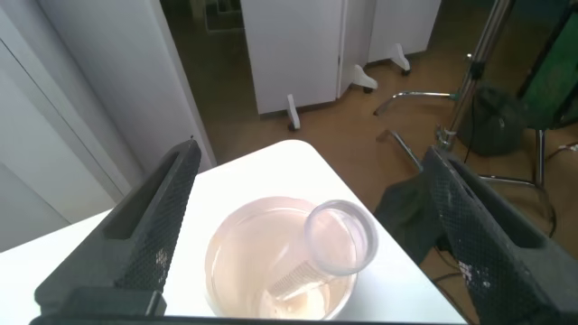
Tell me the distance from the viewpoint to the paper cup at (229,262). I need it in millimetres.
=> 142 millimetres
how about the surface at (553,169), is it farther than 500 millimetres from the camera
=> Yep
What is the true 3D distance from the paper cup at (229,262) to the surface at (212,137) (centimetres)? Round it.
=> 132 centimetres
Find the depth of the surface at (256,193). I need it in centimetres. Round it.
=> 28 centimetres
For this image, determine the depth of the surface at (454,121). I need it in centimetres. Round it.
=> 82 centimetres
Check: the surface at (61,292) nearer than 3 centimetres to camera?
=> Nope
